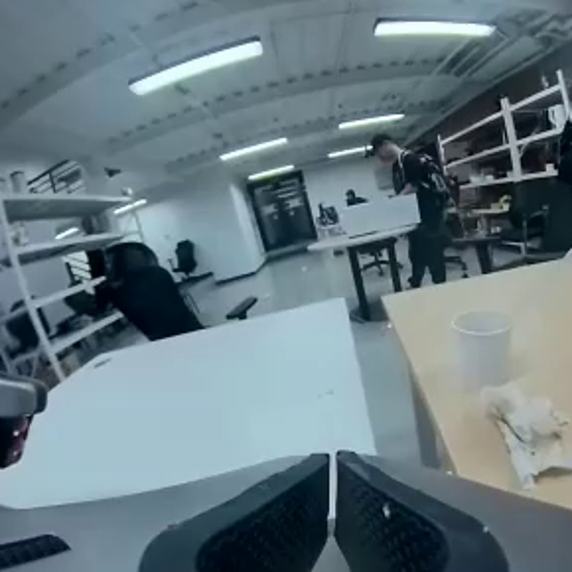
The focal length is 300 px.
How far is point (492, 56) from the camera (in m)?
2.717
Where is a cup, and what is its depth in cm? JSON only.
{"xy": [480, 348], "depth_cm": 30.0}
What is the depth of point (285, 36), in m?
2.366
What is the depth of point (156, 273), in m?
1.110
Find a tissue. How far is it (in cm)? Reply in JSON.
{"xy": [533, 423], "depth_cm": 21.3}
